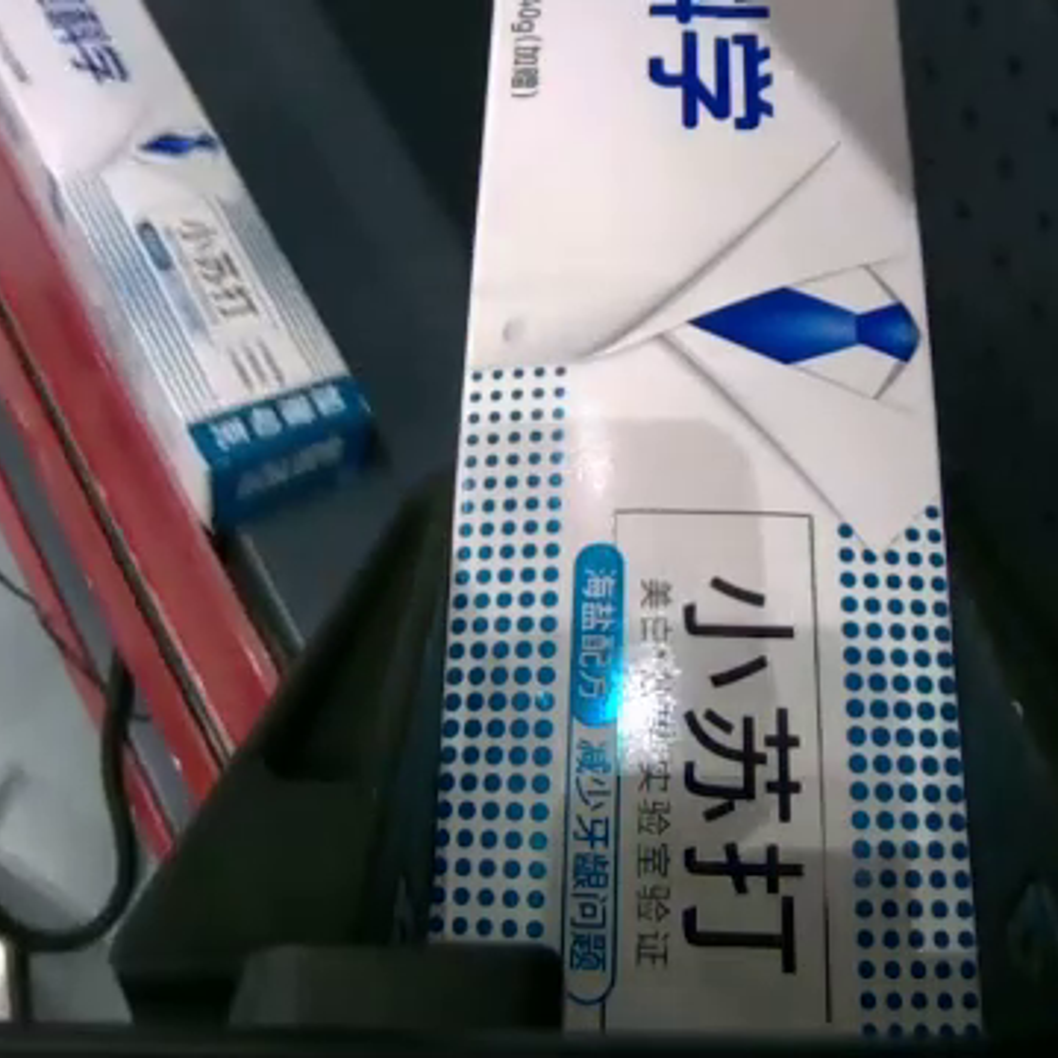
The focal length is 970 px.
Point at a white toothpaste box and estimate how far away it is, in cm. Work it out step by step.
Position in the image: (210, 324)
Endpoints: (72, 276), (241, 187)
Span in pixels = √((241 - 72)² + (276 - 187)²) = 191 px
Real span ≈ 6.2 cm
Distance = focal length · real span / span in pixels = 970 · 6.2 / 191 = 31.5 cm
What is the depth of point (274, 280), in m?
0.323
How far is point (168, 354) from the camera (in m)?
0.297
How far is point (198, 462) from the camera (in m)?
0.285
